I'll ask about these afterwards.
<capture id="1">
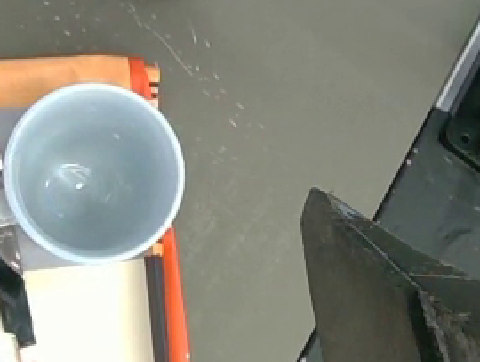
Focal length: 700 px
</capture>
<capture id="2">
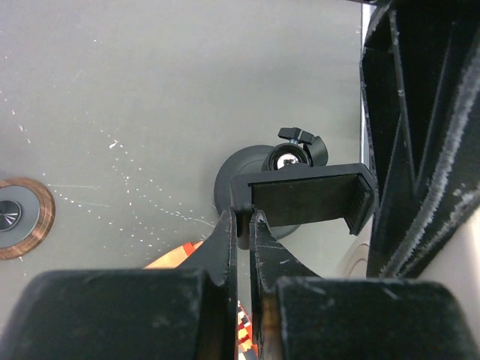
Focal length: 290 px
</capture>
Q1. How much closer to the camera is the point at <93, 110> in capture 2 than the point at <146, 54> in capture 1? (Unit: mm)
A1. 62 mm

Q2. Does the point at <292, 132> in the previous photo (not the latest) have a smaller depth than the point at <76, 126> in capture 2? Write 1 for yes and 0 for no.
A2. 0

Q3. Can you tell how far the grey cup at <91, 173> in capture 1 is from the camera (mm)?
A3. 388 mm

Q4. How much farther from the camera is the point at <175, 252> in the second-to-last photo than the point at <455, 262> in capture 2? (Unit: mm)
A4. 356 mm

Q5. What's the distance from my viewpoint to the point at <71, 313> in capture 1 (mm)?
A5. 395 mm

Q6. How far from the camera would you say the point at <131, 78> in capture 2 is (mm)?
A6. 399 mm

